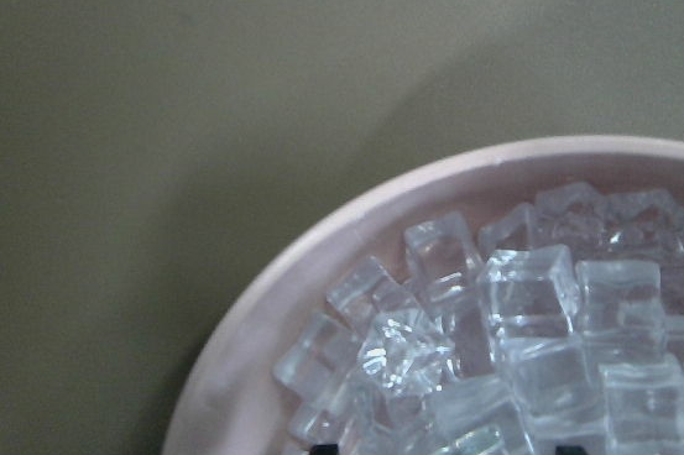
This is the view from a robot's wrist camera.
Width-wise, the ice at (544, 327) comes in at 3 cm.
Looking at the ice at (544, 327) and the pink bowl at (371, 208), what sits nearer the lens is the pink bowl.
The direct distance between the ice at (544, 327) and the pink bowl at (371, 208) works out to 7 cm.
